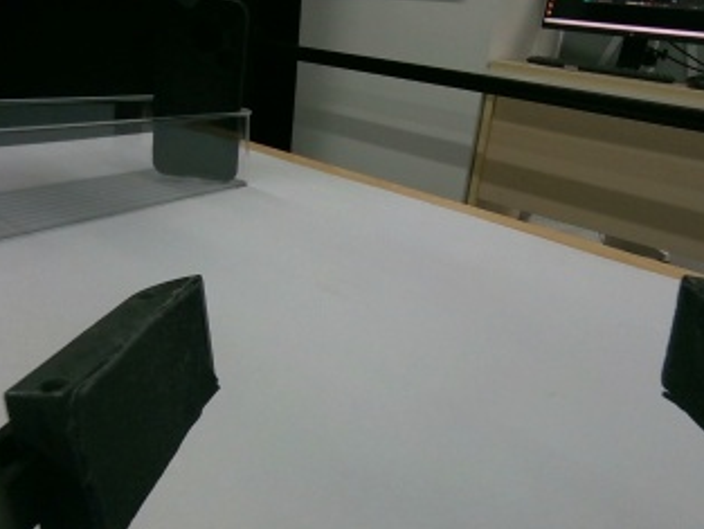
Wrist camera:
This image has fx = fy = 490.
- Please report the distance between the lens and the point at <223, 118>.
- around 46.2 centimeters
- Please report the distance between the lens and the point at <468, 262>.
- around 38.2 centimeters
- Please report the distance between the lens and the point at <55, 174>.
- around 38.6 centimeters
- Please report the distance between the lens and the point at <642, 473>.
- around 19.6 centimeters
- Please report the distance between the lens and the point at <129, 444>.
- around 6.9 centimeters
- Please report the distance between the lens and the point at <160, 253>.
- around 35.3 centimeters
